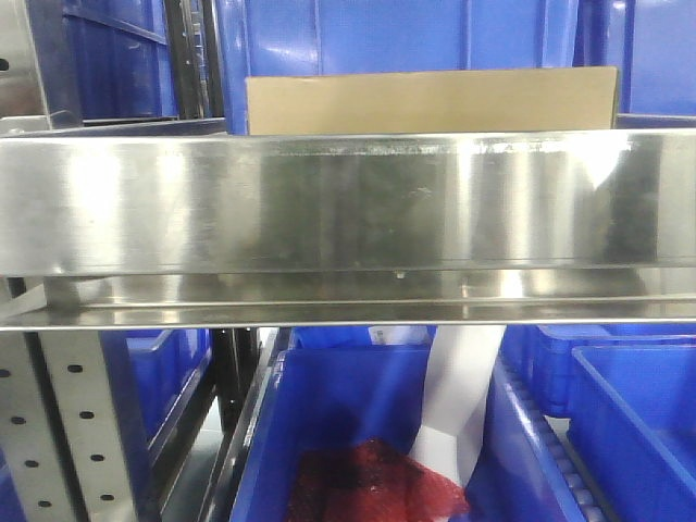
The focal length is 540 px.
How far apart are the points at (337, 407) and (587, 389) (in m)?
0.404
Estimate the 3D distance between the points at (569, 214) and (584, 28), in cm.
48.3
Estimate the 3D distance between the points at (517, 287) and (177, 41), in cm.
91.4
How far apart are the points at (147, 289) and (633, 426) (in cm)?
67.1
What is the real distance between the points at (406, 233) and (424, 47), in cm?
29.5
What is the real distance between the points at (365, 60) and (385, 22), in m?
0.038
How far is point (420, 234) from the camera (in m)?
0.270
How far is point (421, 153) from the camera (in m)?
0.260
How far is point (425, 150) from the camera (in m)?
0.259
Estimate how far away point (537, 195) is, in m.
0.266
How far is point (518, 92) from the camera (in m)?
0.299
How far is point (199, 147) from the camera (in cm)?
25.9
